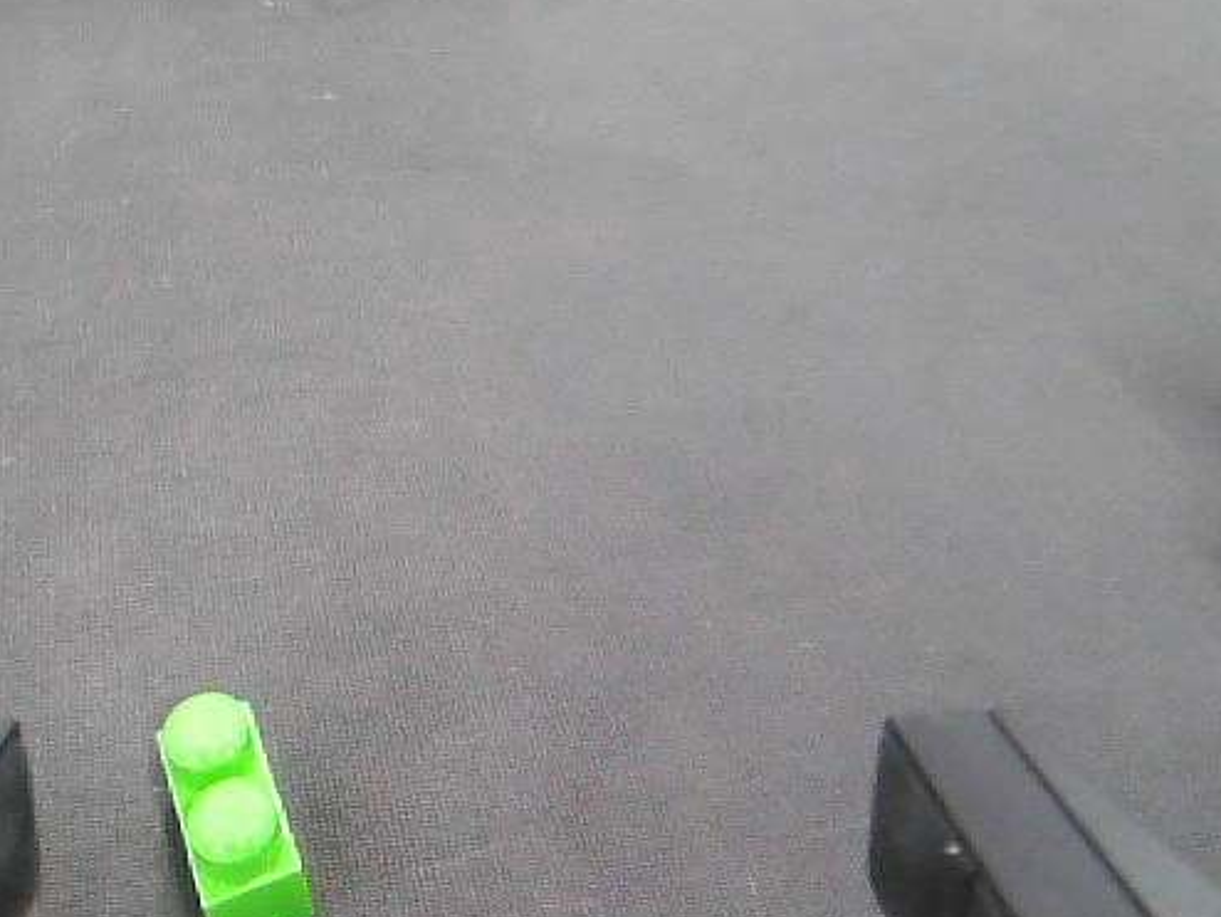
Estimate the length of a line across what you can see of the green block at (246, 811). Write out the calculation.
True span ~ 3.0 cm
Edge pixels: (183, 833), (281, 800)
Span in the image = sqrt((281 - 183)**2 + (833 - 800)**2) = 103 px
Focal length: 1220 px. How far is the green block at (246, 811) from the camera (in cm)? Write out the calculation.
Distance from the camera = focal length * true span / span in the image = 1220 * 3.0 / 103 = 35.5 cm
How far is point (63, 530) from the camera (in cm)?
50.4
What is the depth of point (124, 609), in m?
0.477
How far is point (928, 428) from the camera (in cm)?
54.1
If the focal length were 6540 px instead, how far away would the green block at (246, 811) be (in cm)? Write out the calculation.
Distance from the camera = focal length * true span / span in the image = 6540 * 3.0 / 103 = 190.5 cm
